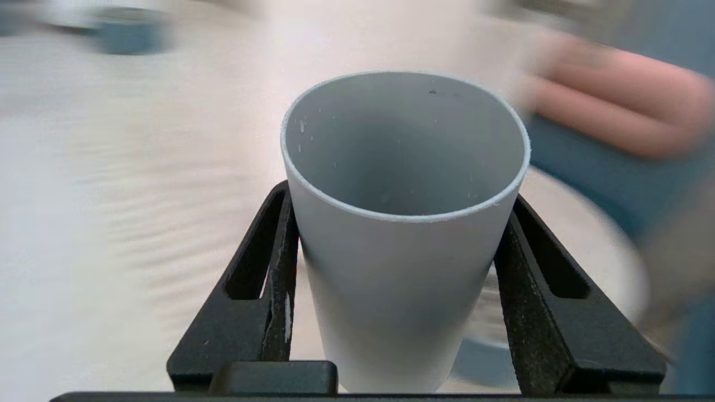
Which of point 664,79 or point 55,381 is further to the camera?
point 664,79

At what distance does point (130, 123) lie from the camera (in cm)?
50.4

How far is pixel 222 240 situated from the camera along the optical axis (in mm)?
348

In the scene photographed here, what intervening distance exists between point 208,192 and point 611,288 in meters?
0.43

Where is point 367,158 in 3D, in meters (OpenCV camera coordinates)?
(0.004, -0.020, 0.147)

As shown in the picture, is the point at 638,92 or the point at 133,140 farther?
the point at 638,92

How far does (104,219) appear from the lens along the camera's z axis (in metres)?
0.35

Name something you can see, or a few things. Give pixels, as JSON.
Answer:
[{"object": "cup", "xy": [402, 268]}]

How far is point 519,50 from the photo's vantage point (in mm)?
204

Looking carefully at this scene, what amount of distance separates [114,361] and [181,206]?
0.17 meters

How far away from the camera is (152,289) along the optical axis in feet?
0.97

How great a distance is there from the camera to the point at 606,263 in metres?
0.38

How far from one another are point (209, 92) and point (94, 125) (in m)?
0.17

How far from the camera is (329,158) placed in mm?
136

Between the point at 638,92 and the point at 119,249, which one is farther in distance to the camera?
the point at 638,92

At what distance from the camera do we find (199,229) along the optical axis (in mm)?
355

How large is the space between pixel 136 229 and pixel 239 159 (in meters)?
0.15

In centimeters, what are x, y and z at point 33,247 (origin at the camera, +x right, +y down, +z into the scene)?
(-28.6, 3.5, 31.7)
